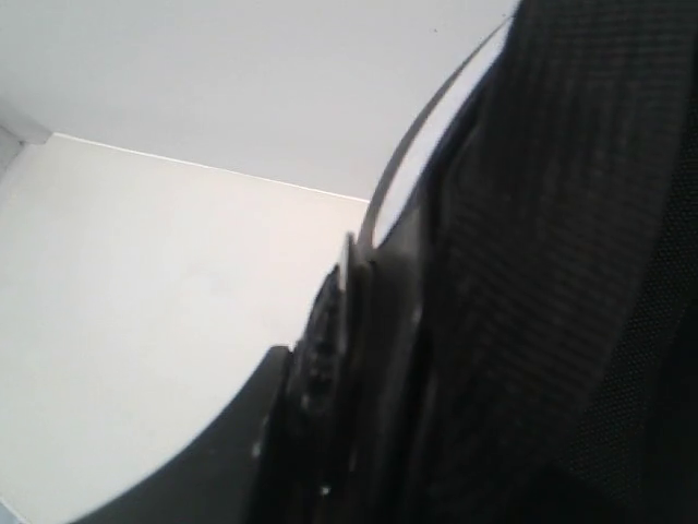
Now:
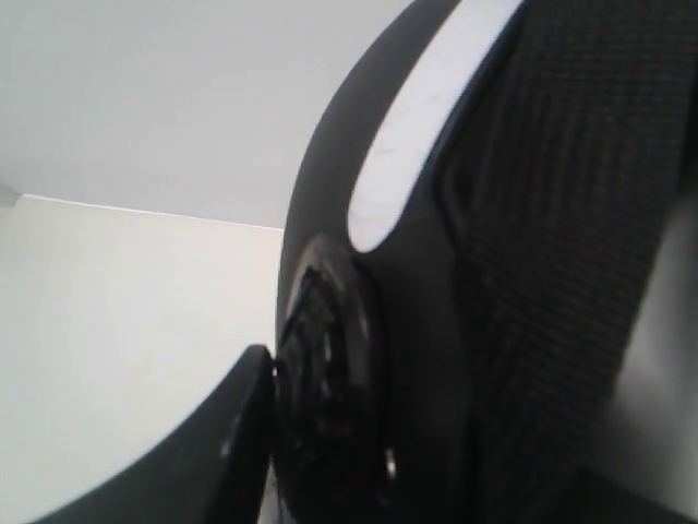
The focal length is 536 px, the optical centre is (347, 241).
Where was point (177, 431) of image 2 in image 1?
on the gripper
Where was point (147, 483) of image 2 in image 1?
on the gripper
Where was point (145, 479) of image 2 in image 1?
on the gripper
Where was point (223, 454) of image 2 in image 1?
on the gripper
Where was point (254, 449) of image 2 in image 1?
on the gripper
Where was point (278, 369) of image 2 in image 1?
on the gripper
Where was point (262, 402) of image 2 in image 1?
on the gripper
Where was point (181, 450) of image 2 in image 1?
on the gripper
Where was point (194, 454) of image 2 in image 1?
on the gripper
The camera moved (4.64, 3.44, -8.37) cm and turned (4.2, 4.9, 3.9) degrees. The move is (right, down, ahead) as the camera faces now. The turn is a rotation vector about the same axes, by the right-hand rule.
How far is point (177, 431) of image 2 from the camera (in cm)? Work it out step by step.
In image 1: it moves with the camera, so can't triangulate
Estimated depth: about 8.2 cm
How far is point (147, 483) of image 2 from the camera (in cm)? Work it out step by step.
In image 1: it moves with the camera, so can't triangulate
Estimated depth: about 6.7 cm
